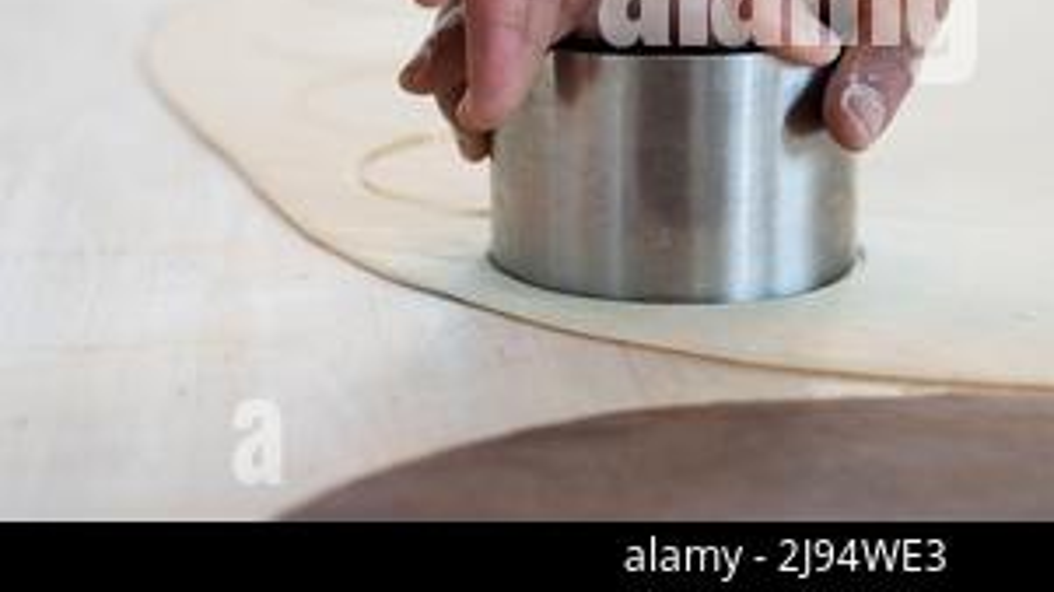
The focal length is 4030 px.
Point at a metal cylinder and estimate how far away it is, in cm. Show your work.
Position in the image: (674, 176)
Edges: (491, 169), (852, 187)
Span in the image = sqrt((852 - 491)^2 + (187 - 169)^2) = 361 px
Real span: about 9.8 cm
Depth = focal length * real span / span in the image = 4030 * 9.8 / 361 = 109.4 cm
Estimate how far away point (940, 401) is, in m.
1.027
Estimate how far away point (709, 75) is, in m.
1.080
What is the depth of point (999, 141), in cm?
129.9
